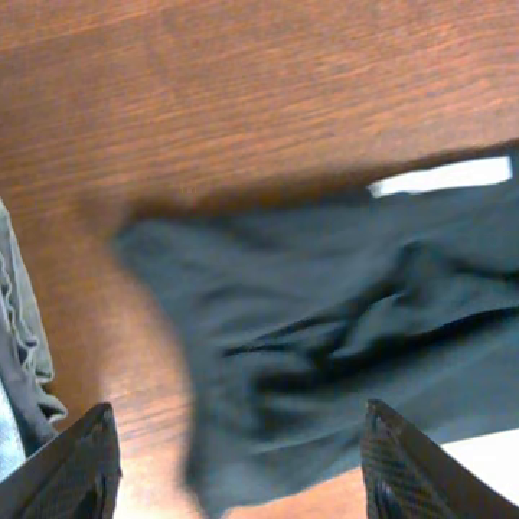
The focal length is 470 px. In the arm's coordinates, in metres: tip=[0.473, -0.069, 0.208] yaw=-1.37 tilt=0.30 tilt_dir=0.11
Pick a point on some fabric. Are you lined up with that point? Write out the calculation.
Fabric: pixel (490, 304)
Where the gripper would land: (234, 260)
Gap right in the image: about 0.177 m
Gap up in the image: about -0.030 m
Image right, in the arm's axes = (cos(yaw), sin(yaw)) = (cos(-1.37), sin(-1.37)) = (0.199, -0.980)
Image up, in the arm's axes = (-sin(yaw), cos(yaw)) = (0.980, 0.199)
Move = gap right * image right + gap up * image up = 0.177 * (0.199, -0.980) + (-0.030) * (0.980, 0.199) = (0.006, -0.179) m
New position = tip + move = (0.473, -0.069) + (0.006, -0.179) = (0.479, -0.248) m
Length of the move = sqrt(0.006^2 + (-0.179)^2) = 0.179 m
Lined up (within 0.02 m)? 0.179 >= 0.02, so no
